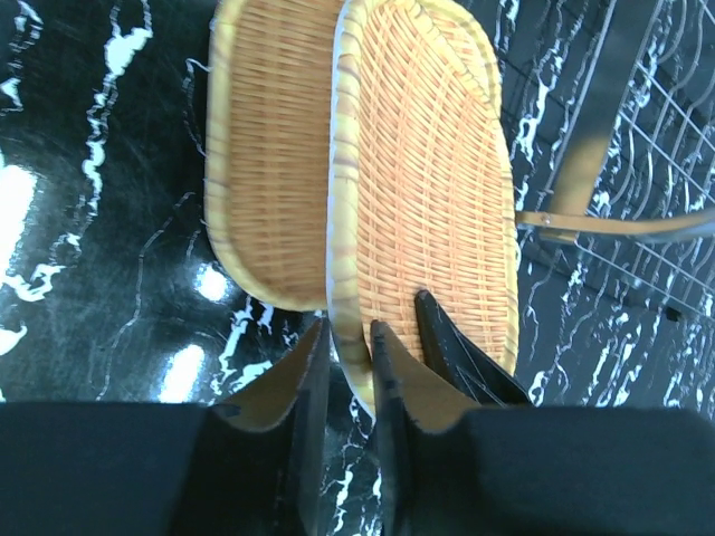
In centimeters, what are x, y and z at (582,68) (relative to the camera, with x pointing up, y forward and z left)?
(18.0, 38.1, -19.7)

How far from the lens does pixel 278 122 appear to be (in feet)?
0.762

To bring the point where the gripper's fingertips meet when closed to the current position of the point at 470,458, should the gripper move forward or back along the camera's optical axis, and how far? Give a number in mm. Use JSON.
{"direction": "back", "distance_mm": 107}

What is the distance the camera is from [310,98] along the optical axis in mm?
238

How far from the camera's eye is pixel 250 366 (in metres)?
0.281

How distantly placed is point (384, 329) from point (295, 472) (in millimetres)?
63

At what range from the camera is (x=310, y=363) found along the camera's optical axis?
100 millimetres

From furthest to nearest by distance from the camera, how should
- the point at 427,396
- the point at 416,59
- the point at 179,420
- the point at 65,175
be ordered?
the point at 416,59
the point at 65,175
the point at 427,396
the point at 179,420

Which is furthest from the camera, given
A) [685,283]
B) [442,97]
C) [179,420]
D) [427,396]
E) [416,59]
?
[685,283]

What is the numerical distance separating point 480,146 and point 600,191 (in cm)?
20.6

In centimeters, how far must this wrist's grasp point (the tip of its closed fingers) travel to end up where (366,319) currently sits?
1.1

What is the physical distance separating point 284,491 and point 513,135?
35.3 centimetres

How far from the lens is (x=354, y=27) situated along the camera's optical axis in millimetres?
170

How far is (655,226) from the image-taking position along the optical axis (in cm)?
23.7

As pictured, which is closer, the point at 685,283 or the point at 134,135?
the point at 134,135

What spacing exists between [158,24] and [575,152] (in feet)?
0.914

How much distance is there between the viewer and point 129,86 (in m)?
0.218

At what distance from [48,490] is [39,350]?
239mm

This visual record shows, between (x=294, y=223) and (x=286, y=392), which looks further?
(x=294, y=223)

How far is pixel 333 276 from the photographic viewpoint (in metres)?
0.151

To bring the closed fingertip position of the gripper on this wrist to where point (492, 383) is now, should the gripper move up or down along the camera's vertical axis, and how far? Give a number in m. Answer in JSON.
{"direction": "down", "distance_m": 0.034}

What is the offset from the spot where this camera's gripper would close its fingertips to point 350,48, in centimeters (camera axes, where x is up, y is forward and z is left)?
(10.4, 1.6, 0.2)

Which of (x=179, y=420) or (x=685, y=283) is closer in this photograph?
(x=179, y=420)

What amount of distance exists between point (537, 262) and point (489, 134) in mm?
154

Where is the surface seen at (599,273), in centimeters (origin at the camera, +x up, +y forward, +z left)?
(-0.1, 45.2, -25.1)

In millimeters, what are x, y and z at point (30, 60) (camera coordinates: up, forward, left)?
(97, 197, 150)

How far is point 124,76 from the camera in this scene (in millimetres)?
216
